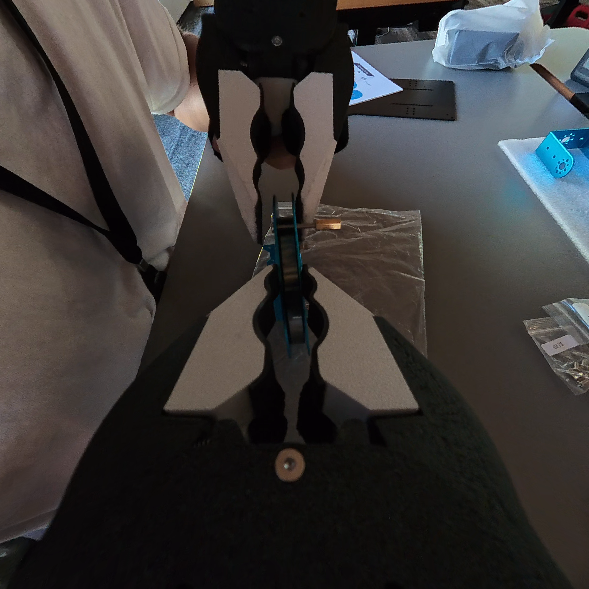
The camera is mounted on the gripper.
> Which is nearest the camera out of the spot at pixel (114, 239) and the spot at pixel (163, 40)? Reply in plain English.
Going with the spot at pixel (114, 239).
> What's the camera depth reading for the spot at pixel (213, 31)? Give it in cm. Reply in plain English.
14.7 cm, roughly.
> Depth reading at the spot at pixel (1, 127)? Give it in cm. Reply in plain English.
Roughly 12.8 cm from the viewpoint.
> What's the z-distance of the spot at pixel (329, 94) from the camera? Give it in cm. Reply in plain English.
Roughly 15.2 cm from the viewpoint.
